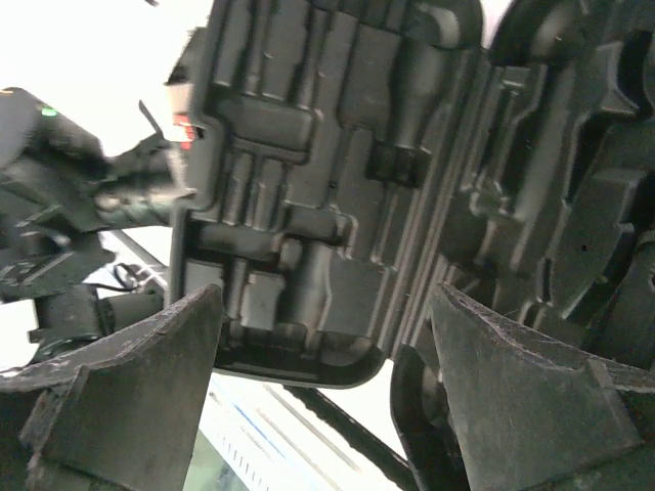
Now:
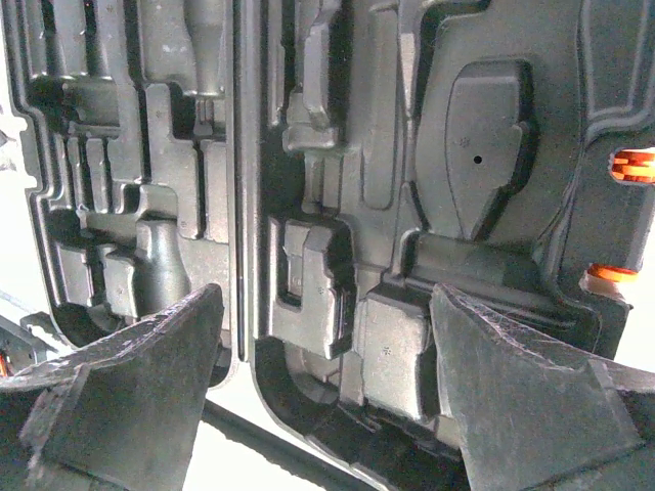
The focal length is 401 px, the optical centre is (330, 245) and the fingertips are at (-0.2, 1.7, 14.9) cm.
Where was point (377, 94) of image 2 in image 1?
[549, 179]
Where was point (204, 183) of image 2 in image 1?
[380, 218]
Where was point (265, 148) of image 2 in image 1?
[453, 203]
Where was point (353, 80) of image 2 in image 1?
[533, 164]
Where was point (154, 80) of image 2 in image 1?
[354, 124]
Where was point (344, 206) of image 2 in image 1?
[500, 266]
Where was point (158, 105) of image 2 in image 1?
[361, 147]
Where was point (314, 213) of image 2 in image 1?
[481, 265]
